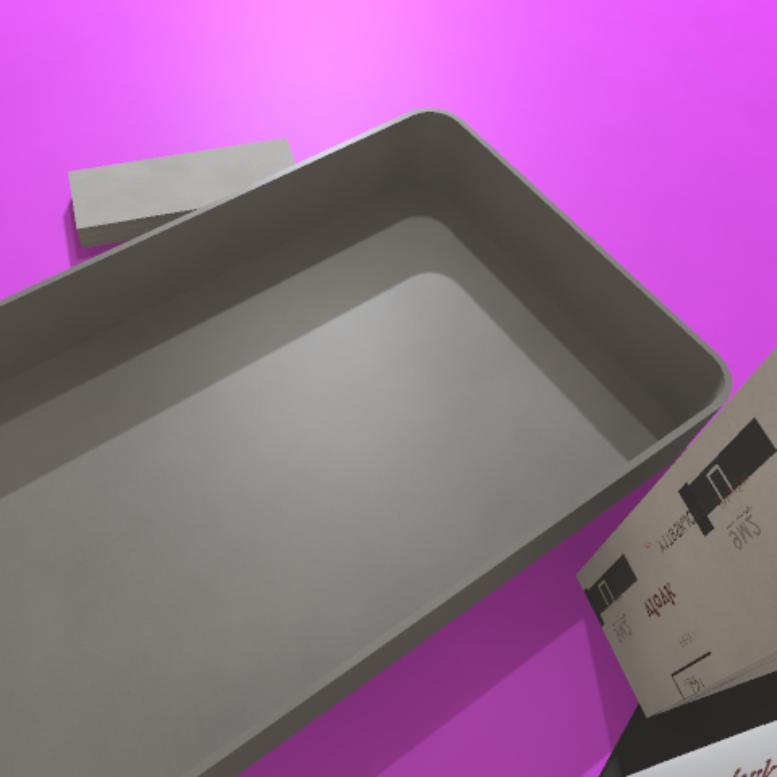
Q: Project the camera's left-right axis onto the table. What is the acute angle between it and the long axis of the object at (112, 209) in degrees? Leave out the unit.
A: 17
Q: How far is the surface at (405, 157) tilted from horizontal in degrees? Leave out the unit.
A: 90
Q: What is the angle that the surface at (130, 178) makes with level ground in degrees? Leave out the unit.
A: 0
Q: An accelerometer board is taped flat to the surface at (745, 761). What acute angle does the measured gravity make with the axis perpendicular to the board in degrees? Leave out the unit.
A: 90
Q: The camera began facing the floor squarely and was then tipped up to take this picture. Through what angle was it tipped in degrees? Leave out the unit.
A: 32
